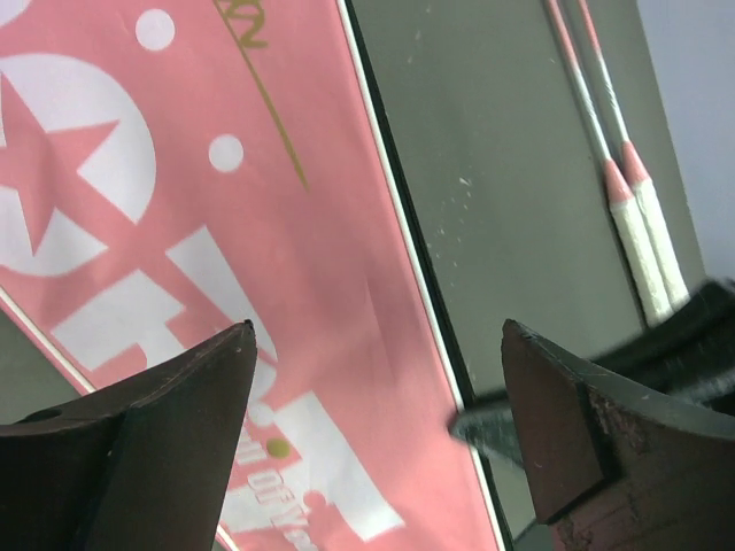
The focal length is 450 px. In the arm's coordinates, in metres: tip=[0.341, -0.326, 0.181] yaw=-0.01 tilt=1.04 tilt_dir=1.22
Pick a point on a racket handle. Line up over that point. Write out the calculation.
Racket handle: at (626, 212)
Spot straight below the gripper: (308, 328)
Error right in the image ~ 0.376 m
Error up in the image ~ 0.109 m
Image right, in the arm's axes = (cos(yaw), sin(yaw)) = (cos(-0.01), sin(-0.01)) = (1.000, -0.010)
Image up, in the arm's axes = (-sin(yaw), cos(yaw)) = (0.010, 1.000)
Move = error right * image right + error up * image up = 0.376 * (1.000, -0.010) + 0.109 * (0.010, 1.000) = (0.377, 0.105) m
Target = tip + move = (0.341, -0.326) + (0.377, 0.105) = (0.718, -0.221) m
Length of the move = sqrt(0.377**2 + 0.105**2) = 0.391 m
Lined up before the move (within 0.02 m)? 0.391 >= 0.02, so no
